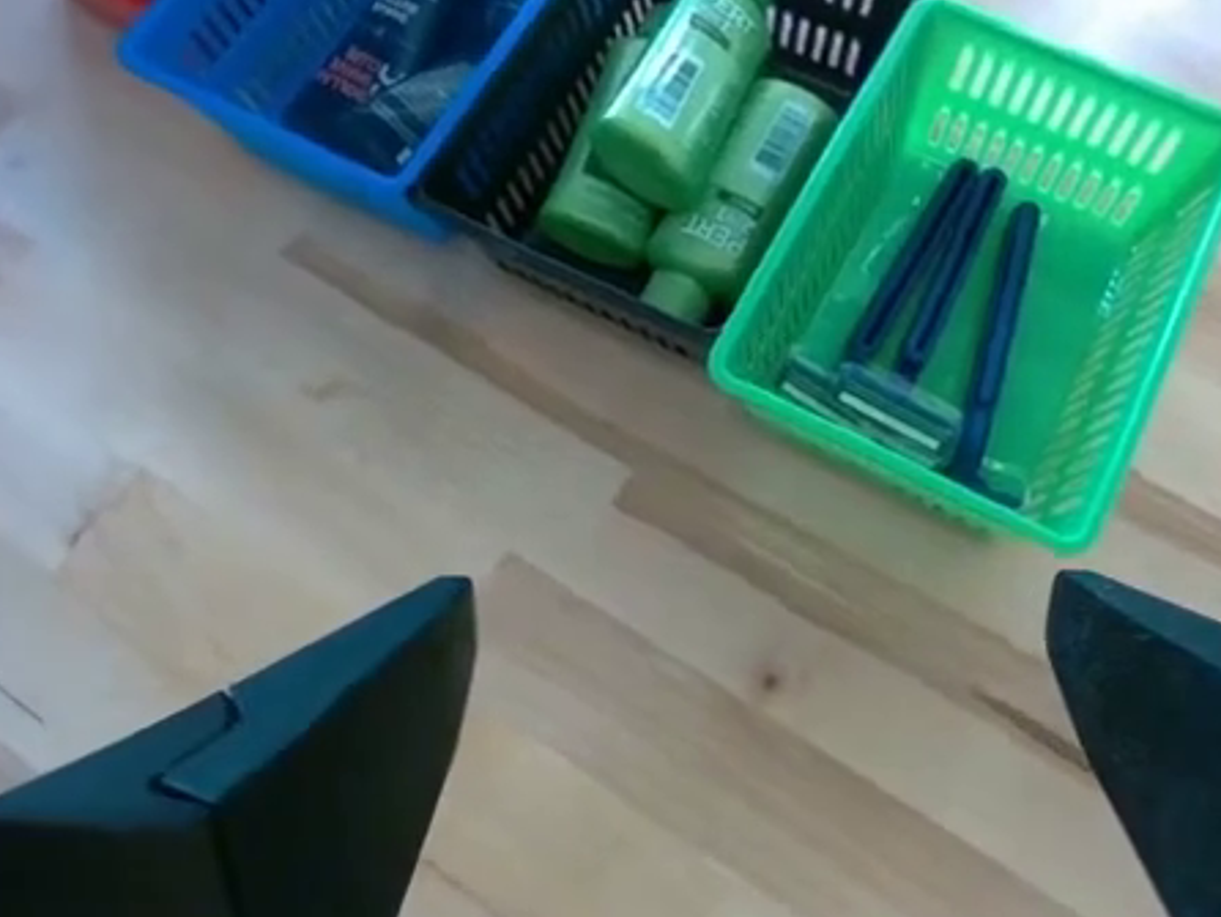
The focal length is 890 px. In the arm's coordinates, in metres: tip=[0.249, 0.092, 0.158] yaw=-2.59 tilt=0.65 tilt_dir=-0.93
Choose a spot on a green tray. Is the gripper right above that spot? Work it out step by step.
Green tray: at (1121, 151)
Going straight down, the gripper lands at: (775, 698)
Error right in the picture: about 0.118 m
Error up in the picture: about 0.173 m
Picture right, in the arm's axes = (cos(yaw), sin(yaw)) = (cos(-2.59), sin(-2.59)) = (-0.852, -0.524)
Picture up, in the arm's axes = (-sin(yaw), cos(yaw)) = (0.524, -0.852)
Move = error right * picture right + error up * picture up = 0.118 * (-0.852, -0.524) + 0.173 * (0.524, -0.852) = (-0.010, -0.209) m
New position = tip + move = (0.249, 0.092) + (-0.010, -0.209) = (0.239, -0.117) m
Distance to move = sqrt((-0.010)^2 + (-0.209)^2) = 0.209 m
Lined up (within 0.02 m)? 0.209 >= 0.02, so no
